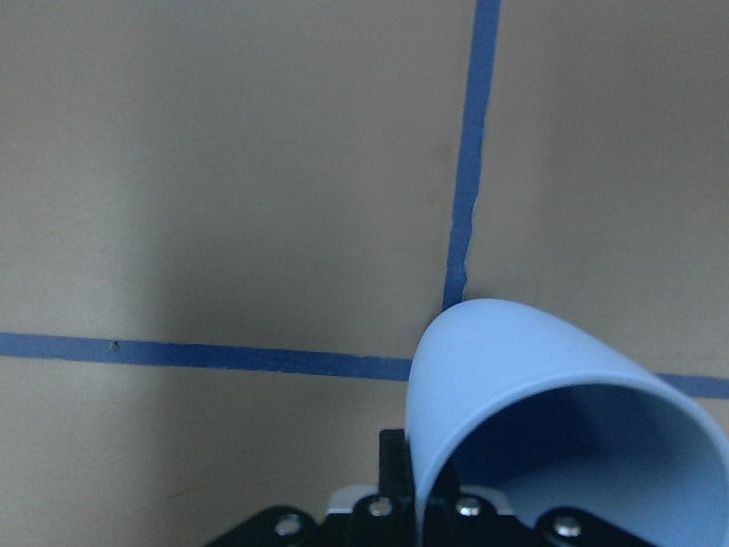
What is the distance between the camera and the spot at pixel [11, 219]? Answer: Maybe 21 centimeters.
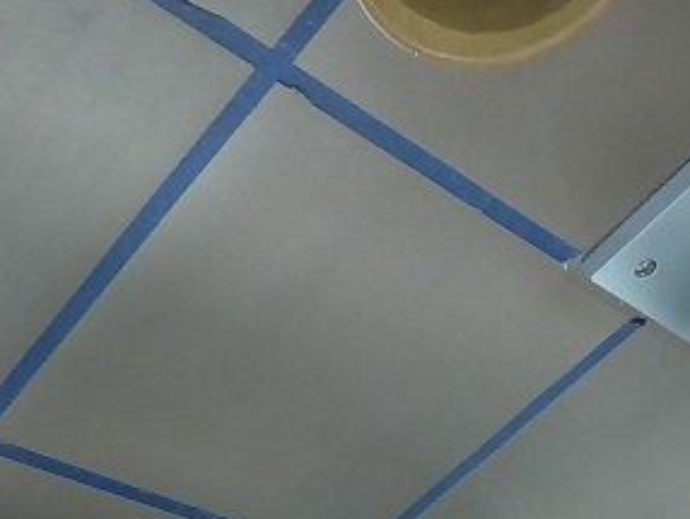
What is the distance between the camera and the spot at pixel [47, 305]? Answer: Maybe 49 centimeters.
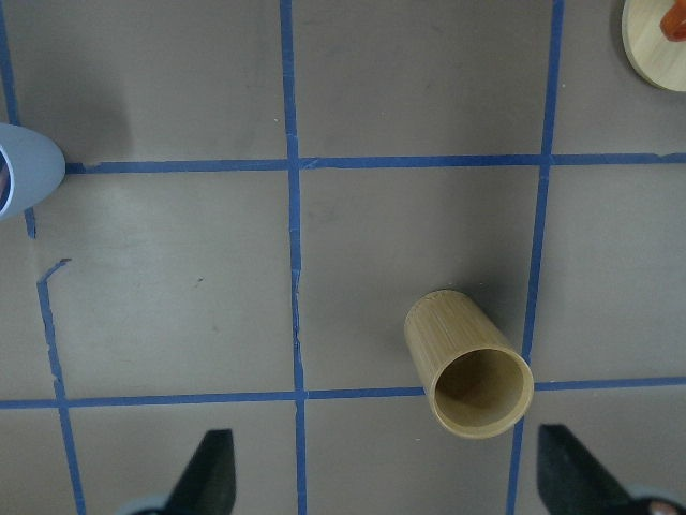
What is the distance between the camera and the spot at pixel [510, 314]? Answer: Maybe 51 centimeters.
